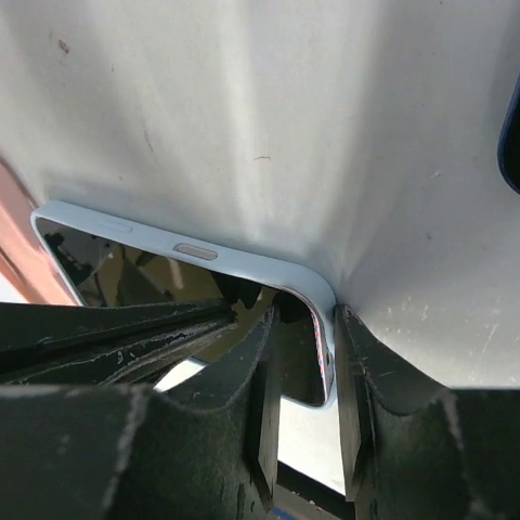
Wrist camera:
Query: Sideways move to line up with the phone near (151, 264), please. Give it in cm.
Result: Around 6.3 cm to the left.
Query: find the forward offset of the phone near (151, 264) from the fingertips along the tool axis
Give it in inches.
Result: Looks like 0.9 in.
